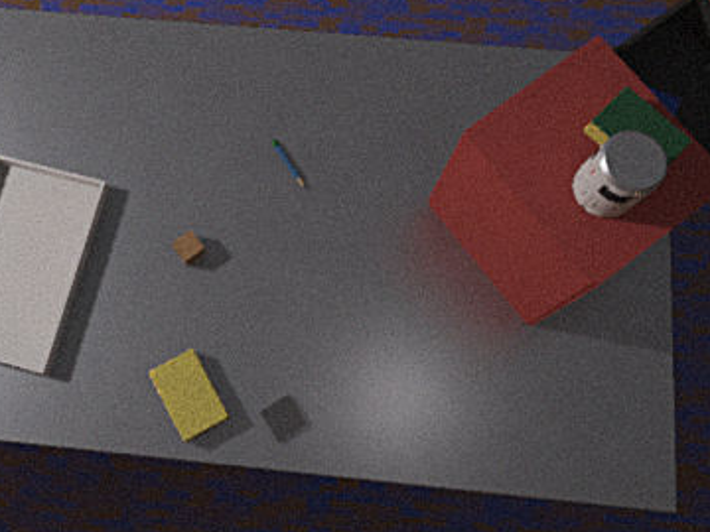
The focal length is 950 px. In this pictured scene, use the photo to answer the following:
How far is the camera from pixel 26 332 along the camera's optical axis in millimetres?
1407

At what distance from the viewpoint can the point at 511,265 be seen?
136.3cm

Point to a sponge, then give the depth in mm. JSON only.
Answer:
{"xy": [190, 395], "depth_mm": 1381}

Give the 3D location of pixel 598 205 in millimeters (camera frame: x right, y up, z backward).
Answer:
(282, 72, -1158)

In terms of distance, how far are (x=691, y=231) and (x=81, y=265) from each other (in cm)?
150.2

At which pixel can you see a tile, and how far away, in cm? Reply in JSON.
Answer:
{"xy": [283, 418], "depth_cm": 140.6}

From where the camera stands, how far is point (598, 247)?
1.185 metres

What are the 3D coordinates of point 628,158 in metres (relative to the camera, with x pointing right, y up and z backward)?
(0.299, 0.121, -1.095)

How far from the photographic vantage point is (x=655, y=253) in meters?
1.514

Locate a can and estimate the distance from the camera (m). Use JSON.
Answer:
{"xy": [620, 174], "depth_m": 1.090}

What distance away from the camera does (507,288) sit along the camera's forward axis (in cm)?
144.2

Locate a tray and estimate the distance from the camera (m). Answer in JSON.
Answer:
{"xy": [16, 263], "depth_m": 1.428}

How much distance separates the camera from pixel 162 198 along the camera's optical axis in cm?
147.2

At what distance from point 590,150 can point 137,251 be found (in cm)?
68.1

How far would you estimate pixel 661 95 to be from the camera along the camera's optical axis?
1.333 m

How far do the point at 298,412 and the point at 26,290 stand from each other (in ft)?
1.491

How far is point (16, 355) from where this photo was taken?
139.9cm
